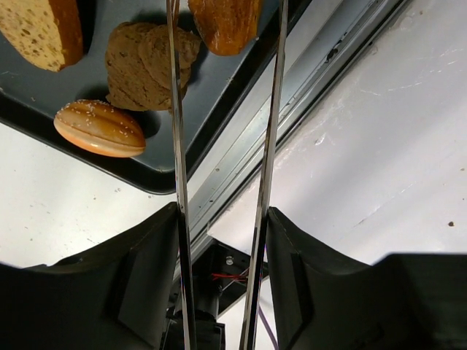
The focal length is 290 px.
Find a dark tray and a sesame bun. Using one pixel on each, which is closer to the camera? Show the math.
Dark tray: pixel (157, 181), depth ~ 32.8 cm
Sesame bun: pixel (98, 129), depth ~ 25.3 cm
Comparison: 25.3 < 32.8
Closer to the camera: sesame bun
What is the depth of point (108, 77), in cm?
23.6
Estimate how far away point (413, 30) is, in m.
0.23
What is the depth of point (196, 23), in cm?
23.1
